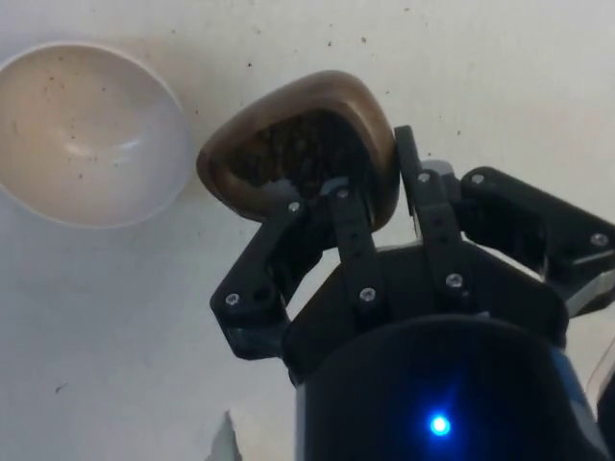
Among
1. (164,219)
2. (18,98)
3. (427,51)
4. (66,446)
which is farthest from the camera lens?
(66,446)

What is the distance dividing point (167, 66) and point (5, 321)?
0.842 ft

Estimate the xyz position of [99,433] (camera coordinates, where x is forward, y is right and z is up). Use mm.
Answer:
(577, -205, -189)

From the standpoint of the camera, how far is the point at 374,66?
407 millimetres

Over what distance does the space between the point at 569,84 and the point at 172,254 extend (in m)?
0.330

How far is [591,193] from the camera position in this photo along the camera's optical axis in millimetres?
500

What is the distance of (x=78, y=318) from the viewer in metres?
0.492

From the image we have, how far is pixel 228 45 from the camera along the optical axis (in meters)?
0.383

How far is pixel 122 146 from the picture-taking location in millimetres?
404

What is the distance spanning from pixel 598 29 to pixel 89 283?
1.400ft

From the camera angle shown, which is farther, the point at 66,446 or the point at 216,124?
the point at 66,446

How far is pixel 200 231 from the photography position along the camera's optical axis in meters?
0.461

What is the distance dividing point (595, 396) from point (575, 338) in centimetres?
11.2

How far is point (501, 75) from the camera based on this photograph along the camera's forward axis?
425 millimetres

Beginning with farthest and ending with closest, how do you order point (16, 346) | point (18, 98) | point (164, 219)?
point (16, 346) → point (164, 219) → point (18, 98)

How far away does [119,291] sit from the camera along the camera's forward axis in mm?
483

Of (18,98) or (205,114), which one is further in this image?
(205,114)

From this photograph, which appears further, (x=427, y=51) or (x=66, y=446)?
(x=66, y=446)

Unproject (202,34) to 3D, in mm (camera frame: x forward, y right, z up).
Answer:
(376, -68, 132)

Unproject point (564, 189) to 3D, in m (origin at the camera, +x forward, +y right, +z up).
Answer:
(0.493, 0.213, 0.043)

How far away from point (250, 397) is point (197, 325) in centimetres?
11.1

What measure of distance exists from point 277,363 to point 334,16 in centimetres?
32.1

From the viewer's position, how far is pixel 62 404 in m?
0.546
